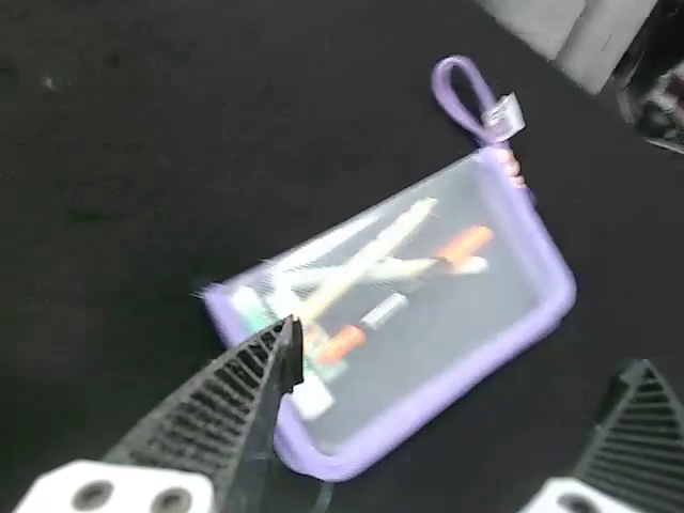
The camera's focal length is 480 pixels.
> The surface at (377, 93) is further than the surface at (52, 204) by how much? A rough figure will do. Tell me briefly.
8 centimetres, approximately.
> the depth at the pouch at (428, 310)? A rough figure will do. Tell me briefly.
About 31 centimetres.
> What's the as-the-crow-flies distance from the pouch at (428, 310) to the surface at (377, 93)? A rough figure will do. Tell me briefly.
Estimated: 17 centimetres.
